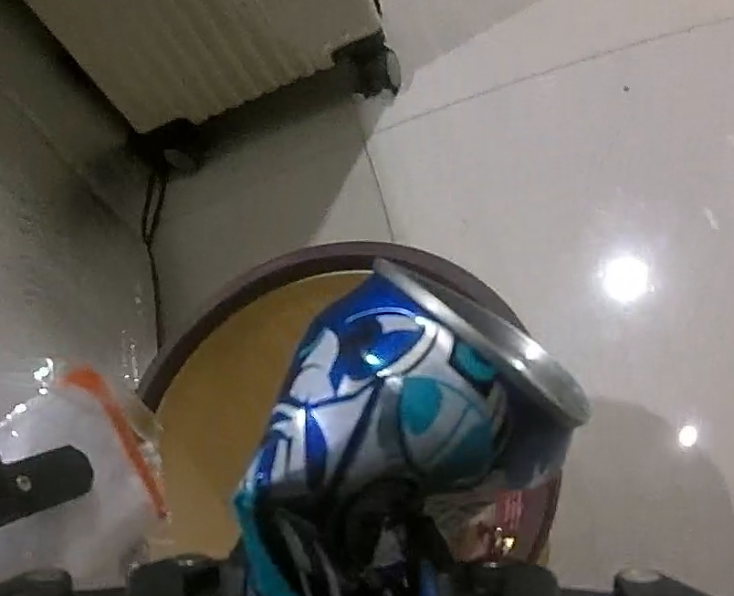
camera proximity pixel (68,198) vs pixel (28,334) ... pixel (28,334)
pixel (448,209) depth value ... 713 mm
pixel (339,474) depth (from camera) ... 102 mm
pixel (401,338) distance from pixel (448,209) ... 620 mm
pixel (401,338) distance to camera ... 106 mm
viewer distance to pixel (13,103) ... 602 mm
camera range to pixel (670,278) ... 587 mm
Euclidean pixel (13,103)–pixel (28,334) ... 258 mm
